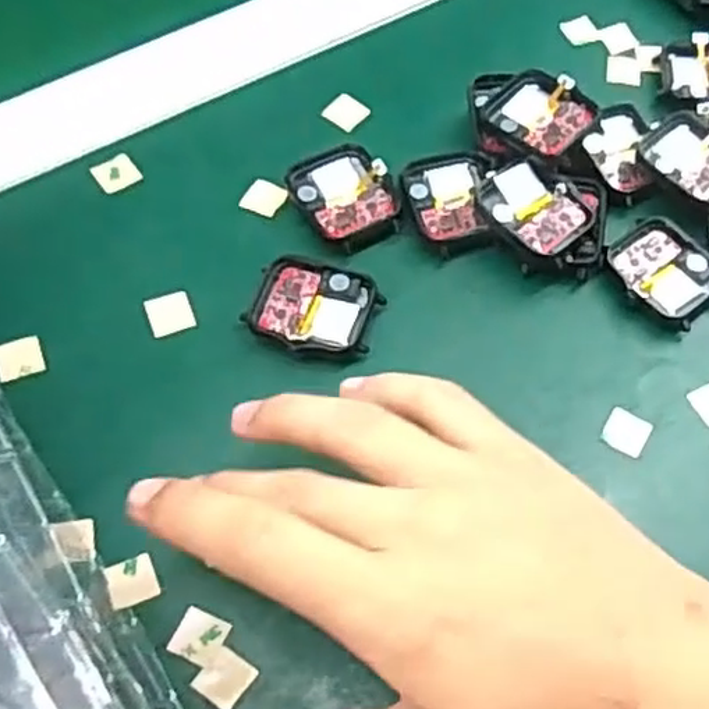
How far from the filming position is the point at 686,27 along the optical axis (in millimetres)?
396

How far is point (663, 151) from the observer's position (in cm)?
35.1

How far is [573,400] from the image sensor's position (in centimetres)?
31.7

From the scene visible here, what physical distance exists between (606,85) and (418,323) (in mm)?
155

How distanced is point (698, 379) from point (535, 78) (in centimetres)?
14.4

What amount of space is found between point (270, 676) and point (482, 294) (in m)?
0.16

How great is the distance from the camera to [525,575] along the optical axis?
0.717ft

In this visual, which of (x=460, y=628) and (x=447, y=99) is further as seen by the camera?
(x=447, y=99)

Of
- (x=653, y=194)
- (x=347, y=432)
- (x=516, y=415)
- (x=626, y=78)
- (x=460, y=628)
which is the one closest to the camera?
(x=460, y=628)

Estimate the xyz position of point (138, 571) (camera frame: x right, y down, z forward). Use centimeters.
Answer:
(-6.9, 7.3, 29.9)

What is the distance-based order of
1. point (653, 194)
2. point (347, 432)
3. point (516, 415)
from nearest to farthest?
point (347, 432) < point (516, 415) < point (653, 194)

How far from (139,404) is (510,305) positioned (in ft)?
0.48

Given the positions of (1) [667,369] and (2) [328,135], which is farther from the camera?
(2) [328,135]

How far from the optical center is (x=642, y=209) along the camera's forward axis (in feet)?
1.15

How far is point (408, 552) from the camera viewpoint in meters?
0.22

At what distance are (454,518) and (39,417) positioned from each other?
0.17 meters

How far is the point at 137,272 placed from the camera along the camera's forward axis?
35.7 centimetres

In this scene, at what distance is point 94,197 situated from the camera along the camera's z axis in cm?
37.4

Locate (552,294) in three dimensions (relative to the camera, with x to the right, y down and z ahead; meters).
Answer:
(0.081, -0.024, 0.338)

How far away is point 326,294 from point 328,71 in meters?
0.12

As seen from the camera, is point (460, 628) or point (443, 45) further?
point (443, 45)

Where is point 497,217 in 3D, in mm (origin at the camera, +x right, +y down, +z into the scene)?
(58, -54, 336)

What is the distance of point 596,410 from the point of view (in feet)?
1.03
